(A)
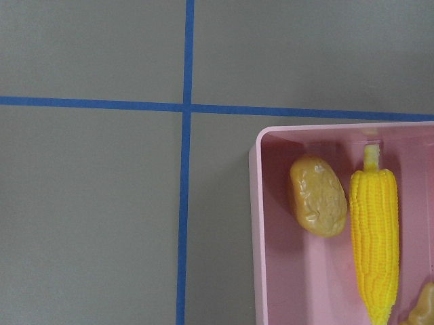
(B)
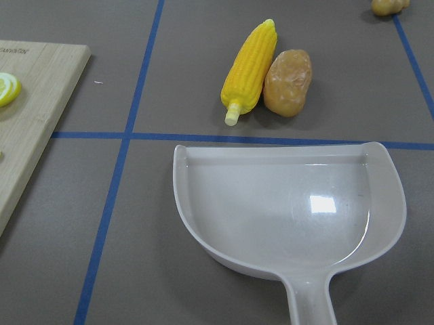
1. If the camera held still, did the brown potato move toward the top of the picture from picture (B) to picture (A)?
No.
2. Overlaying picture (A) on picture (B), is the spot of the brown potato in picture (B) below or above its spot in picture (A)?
Above.
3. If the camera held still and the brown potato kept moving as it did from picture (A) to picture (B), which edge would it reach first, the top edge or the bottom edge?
The top edge.
